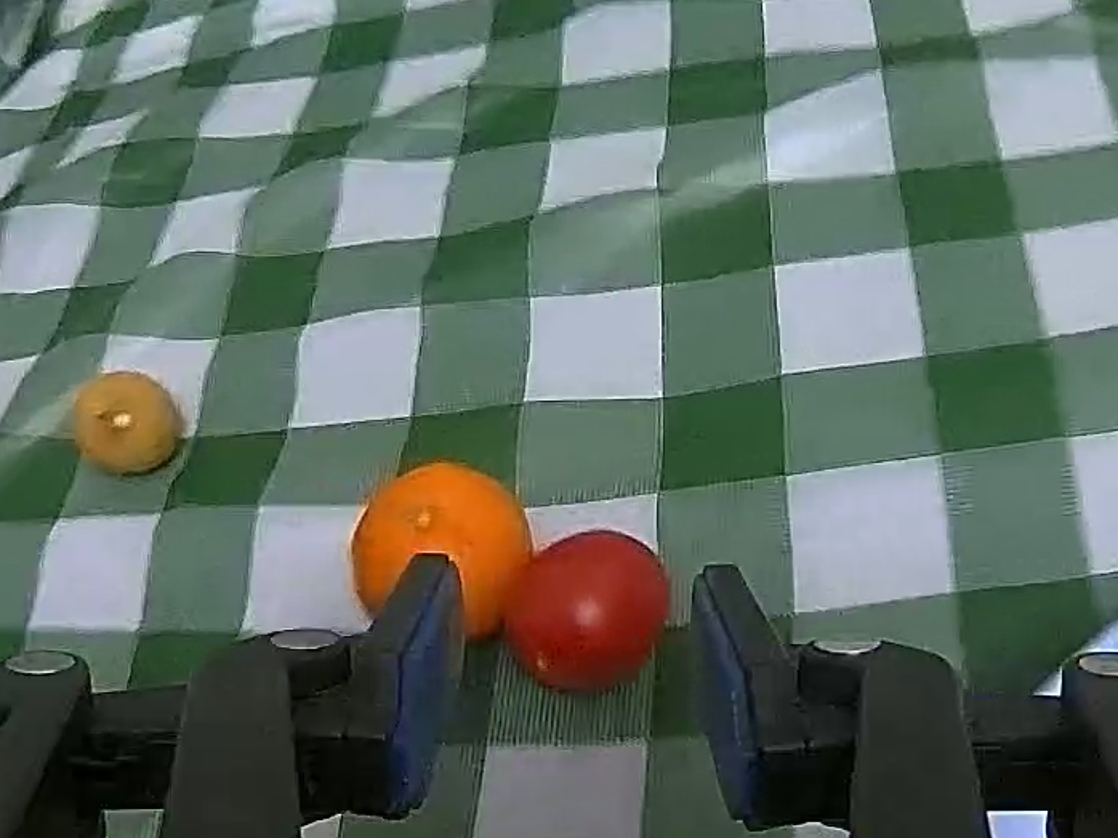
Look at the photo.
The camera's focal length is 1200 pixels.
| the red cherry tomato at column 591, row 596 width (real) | 1 inch |
